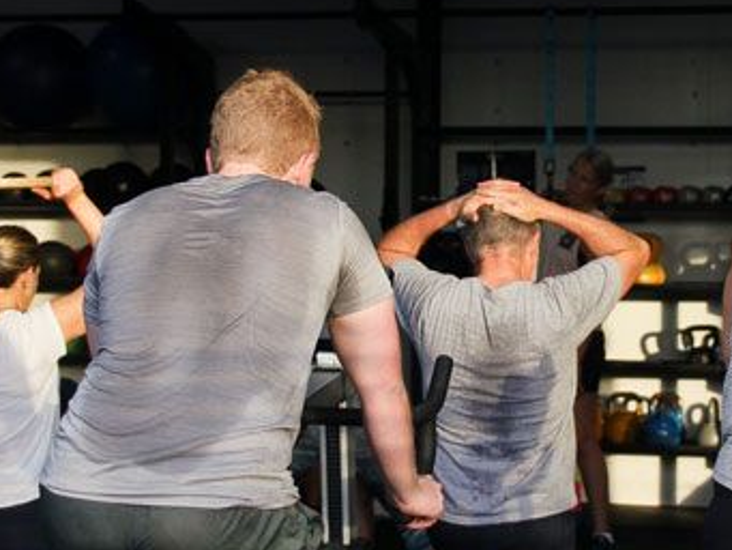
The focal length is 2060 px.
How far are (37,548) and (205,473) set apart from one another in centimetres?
194

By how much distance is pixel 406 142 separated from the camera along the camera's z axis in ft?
32.4

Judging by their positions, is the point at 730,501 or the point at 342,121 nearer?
the point at 730,501

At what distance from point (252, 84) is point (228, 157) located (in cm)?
13

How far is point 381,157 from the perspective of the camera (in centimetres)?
995

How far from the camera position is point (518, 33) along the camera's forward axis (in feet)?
32.1

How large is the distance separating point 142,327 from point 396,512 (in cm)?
58

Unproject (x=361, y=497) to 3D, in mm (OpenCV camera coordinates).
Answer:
(-13, 718, 6680)

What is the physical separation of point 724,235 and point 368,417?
6.53 meters

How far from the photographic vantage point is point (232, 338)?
9.69 feet

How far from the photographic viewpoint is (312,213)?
3.04m

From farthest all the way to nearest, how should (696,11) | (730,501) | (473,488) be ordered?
(696,11), (473,488), (730,501)

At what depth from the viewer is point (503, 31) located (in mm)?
9795

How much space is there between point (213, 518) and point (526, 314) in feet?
4.54

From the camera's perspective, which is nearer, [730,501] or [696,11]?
[730,501]

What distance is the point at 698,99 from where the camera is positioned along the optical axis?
9.59 metres

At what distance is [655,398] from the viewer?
9.33m

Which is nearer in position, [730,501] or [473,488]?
[730,501]

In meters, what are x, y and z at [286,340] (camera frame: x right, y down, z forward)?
(-0.11, 0.09, 2.98)

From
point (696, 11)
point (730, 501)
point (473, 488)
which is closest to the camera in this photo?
point (730, 501)

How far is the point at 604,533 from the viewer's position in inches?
311

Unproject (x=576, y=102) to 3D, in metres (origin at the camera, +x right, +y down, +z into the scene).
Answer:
(1.00, -0.82, 9.77)

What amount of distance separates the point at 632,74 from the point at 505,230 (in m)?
5.57
